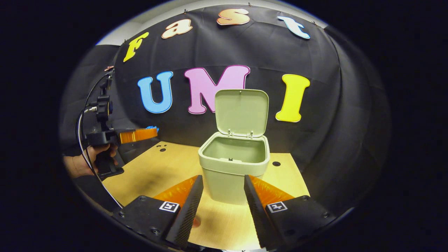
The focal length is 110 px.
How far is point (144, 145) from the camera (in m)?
0.880
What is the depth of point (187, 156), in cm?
70.9
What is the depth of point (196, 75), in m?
0.530
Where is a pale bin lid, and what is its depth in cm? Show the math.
Location: (242, 104)
Edges: (215, 113), (267, 113)
Span in the image = 267 - 215 = 52 px
Real span ~ 19.0 cm
Distance from the camera = focal length * real span / span in the image = 110 * 19.0 / 52 = 40.2 cm
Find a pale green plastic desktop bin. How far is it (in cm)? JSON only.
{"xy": [233, 152], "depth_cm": 49.2}
